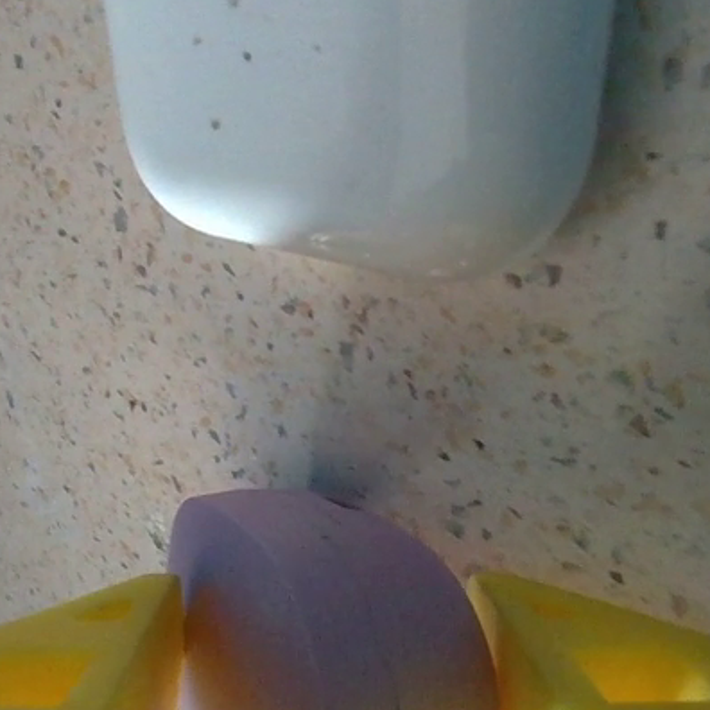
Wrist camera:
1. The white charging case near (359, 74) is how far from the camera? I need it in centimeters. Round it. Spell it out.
Six centimetres
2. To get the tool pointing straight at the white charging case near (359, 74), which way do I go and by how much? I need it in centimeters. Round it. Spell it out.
Right zero centimetres; up seven centimetres
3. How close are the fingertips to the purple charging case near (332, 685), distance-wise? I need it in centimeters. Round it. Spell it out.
Two centimetres
